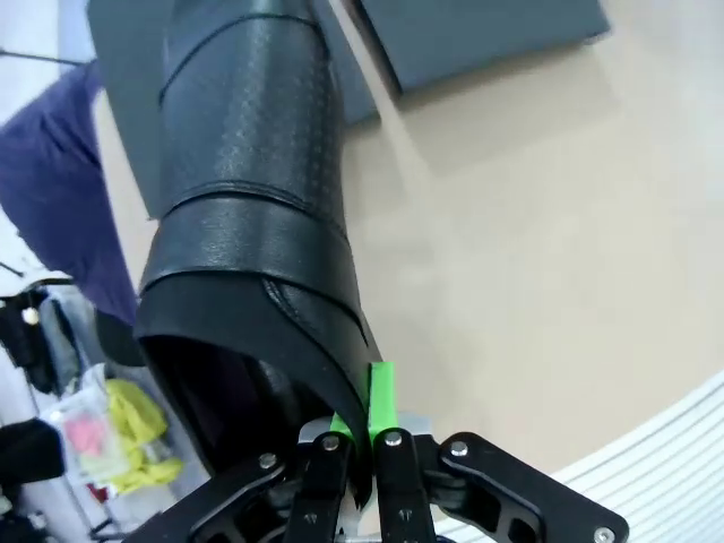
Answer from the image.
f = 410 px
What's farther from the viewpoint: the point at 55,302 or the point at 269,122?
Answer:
My answer is the point at 55,302.
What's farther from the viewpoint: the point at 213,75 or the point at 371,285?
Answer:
My answer is the point at 371,285.
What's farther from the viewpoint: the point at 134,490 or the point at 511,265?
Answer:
My answer is the point at 134,490.
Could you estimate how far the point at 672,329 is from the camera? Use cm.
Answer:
33.2 cm from the camera.
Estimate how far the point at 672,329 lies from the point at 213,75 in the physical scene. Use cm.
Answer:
The distance is about 43.8 cm.
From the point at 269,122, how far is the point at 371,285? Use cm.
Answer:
About 24.9 cm.
